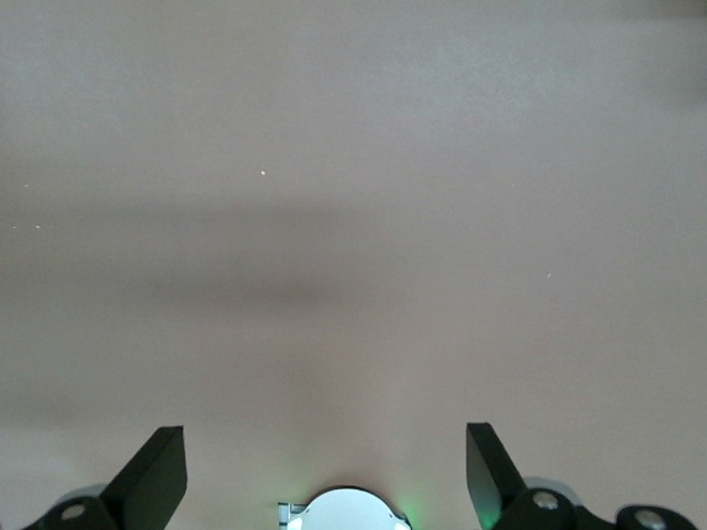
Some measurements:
Prompt: Depth to the spot at pixel (442, 41), please. (in cm) Digits only.
Response: 55

Prompt: What's the distance from my viewpoint to the spot at pixel (254, 221), in cm? Digits only.
Response: 62

Prompt: How far away from the viewer does the spot at pixel (608, 334) sit, in cm? Digits only.
Response: 63

Prompt: whats closer to the camera the spot at pixel (16, 252) or the spot at pixel (199, 30)
Response: spot at pixel (199, 30)

Prompt: Where along the depth axis is the spot at pixel (312, 30), counting from the camera, in cm? Digits only.
Response: 55

Prompt: Between the spot at pixel (16, 252) and the spot at pixel (312, 30), what's the distance, in cm? Digits only.
Response: 49

Prompt: Say the depth of the spot at pixel (353, 415). (in cm) Digits only.
Response: 69

